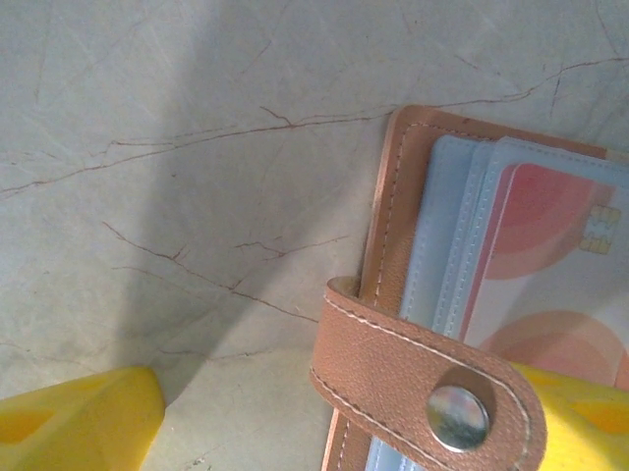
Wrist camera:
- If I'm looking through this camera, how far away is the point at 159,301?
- The point at 159,301 sits about 8.7 cm away.
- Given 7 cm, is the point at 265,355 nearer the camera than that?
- nope
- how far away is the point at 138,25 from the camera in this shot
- The point at 138,25 sits about 7.6 cm away.
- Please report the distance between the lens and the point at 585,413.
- That's 7.0 cm.
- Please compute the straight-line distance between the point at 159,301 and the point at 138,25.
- Roughly 5.8 cm.
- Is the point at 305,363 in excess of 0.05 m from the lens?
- yep
